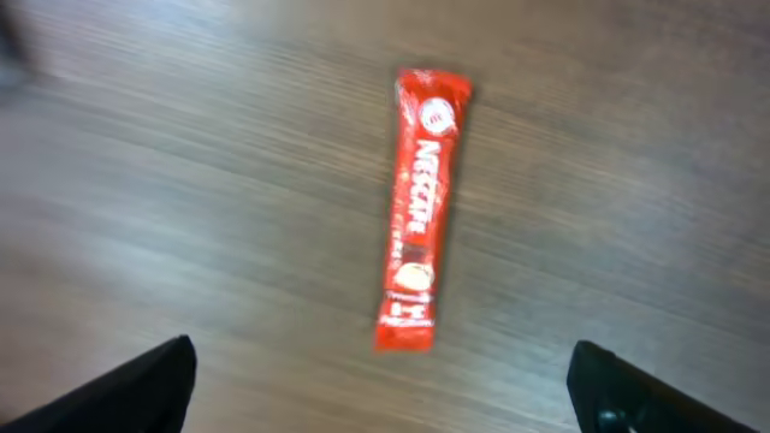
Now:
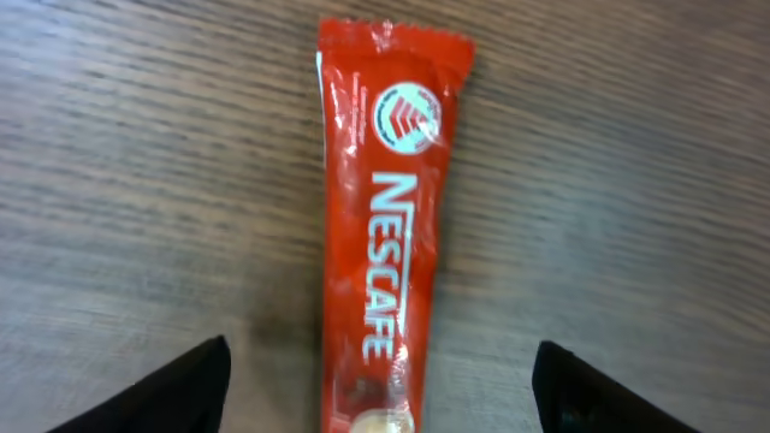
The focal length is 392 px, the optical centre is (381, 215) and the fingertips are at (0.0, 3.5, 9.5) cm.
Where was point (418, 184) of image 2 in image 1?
[440, 147]
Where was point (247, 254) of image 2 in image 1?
[341, 171]
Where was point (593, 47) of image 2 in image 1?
[544, 80]
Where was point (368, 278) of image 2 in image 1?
[413, 190]
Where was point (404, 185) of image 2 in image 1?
[433, 147]
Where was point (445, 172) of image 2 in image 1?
[457, 142]
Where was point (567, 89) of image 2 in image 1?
[528, 101]
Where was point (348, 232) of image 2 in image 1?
[404, 166]
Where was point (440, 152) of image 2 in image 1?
[453, 132]
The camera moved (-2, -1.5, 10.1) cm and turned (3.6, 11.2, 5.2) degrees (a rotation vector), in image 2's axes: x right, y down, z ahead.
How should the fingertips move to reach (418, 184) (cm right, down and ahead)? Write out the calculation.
Match in image 1: (440, 147)
Lens distortion: small
Without the rotation = (440, 147) rotated by (-3.6, -11.2, -5.2) degrees = (358, 171)
Disparity in x = 358 - 418 = -60 px
Pixels from centre = 358 - 381 = -23 px
Depth = (focal length · move right - pixels from centre · move ahead) / disparity = (392 · (-2) - (-23) · 10.1) / (-60) = (-784 - (-232.3)) / (-60) = -551.7 / (-60) = 9.2 cm
Right of the camera = (x - centre x) · depth / focal length = (418 - 381) · 9.2 / 392 = 0.9 cm
Down from the camera = (y - centre y) · depth / focal length = (184 - 215) · 9.2 / 392 = -0.7 cm
From the fingertips = (right, down, depth) - fingertips = (0.9, -0.7, 9.2) - (0.0, 3.5, 9.5) = (0.9, -4.2, -0.3) cm
If I closed now, would that point be between the fingertips? no
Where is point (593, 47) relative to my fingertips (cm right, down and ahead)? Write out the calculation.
Match in image 1: (544, 80)
Lens distortion: small
Without the rotation = (544, 80) rotated by (-3.6, -11.2, -5.2) degrees = (447, 104)
Disparity in x = 447 - 593 = -146 px
Pixels from centre = 447 - 381 = 66 px
Depth = (focal length · move right - pixels from centre · move ahead) / disparity = (392 · (-2) - 66 · 10.1) / (-146) = (-784 - 666.6) / (-146) = -1450.6 / (-146) = 9.9 cm
Right of the camera = (x - centre x) · depth / focal length = (593 - 381) · 9.9 / 392 = 5.4 cm
Down from the camera = (y - centre y) · depth / focal length = (47 - 215) · 9.9 / 392 = -4.2 cm
From the fingertips = (right, down, depth) - fingertips = (5.4, -4.2, 9.9) - (0.0, 3.5, 9.5) = (5.4, -7.7, 0.4) cm
If I closed now, would that point be between the fingertips? no
